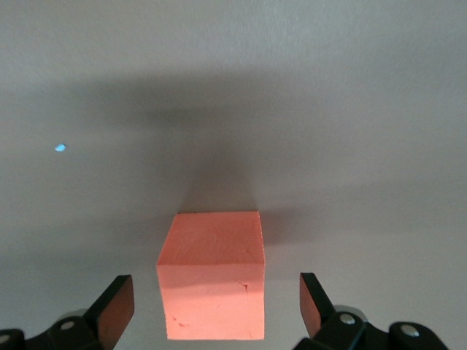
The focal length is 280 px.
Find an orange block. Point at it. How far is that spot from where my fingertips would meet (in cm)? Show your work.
Where the fingertips would meet: pixel (216, 278), depth ≈ 16.4 cm
Orange block: pixel (211, 259), depth ≈ 16.7 cm
Ahead = object depth - fingertip depth = 16.7 - 16.4 = 0.3 cm
Right of the fingertips ≈ -0.3 cm
Down from the fingertips ≈ -1.0 cm
Distance = sqrt(ahead^2 + right^2 + down^2) = sqrt(0.3^2 + (-0.3)^2 + (-1.0)^2) = 1.1 cm
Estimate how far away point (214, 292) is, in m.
0.17
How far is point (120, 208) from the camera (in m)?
0.22
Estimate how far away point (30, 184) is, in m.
0.21
